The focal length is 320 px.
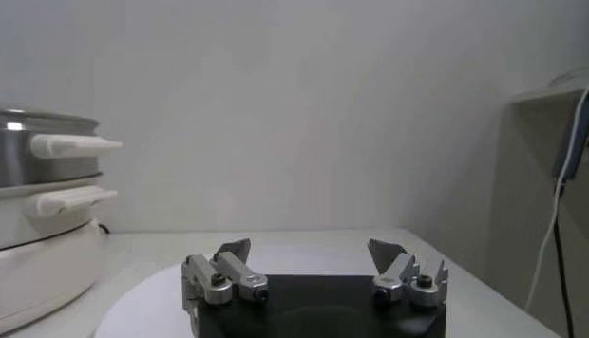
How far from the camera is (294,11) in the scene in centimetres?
65.1

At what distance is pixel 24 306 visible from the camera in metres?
0.31

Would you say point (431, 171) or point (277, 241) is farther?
point (431, 171)

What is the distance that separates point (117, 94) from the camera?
659 mm

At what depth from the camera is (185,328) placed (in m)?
0.29

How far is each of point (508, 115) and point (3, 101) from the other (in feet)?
3.52

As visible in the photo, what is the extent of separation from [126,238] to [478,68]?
0.81 metres

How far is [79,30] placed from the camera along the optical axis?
652 millimetres

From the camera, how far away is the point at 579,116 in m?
0.49

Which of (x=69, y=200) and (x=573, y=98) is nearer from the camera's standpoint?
(x=69, y=200)

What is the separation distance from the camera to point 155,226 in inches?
26.84

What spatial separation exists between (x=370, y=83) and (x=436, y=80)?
0.14 meters

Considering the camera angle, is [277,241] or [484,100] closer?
[277,241]

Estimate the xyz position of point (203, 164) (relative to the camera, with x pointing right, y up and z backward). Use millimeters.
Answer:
(-193, 9, -673)

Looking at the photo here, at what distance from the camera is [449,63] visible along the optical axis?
0.66m

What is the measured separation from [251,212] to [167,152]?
8.59 inches

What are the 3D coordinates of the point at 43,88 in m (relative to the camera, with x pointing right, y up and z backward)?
(-0.524, 0.167, -0.657)

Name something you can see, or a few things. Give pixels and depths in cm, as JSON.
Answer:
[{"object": "steamer", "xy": [31, 225], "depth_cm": 31.2}, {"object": "plate", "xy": [142, 309], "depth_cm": 30.5}]
